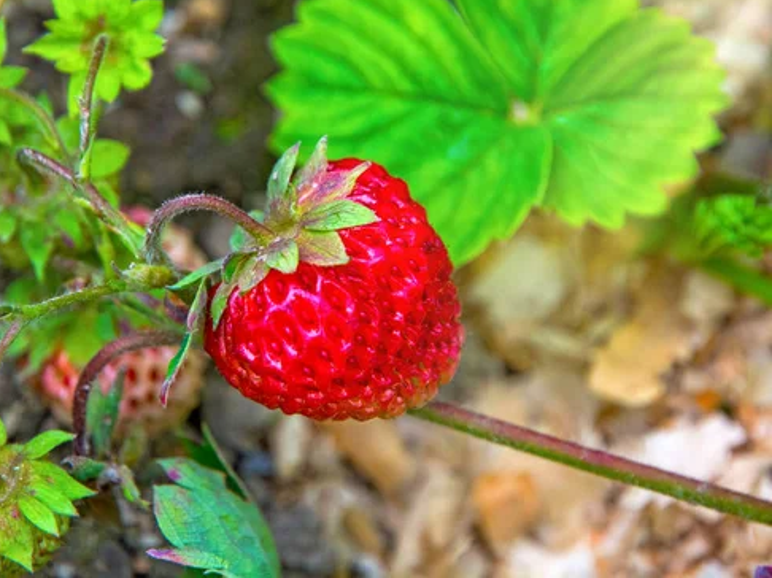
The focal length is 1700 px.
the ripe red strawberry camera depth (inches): 6.3
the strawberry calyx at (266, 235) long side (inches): 1.1
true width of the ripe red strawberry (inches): 1.0
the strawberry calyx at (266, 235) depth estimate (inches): 6.3
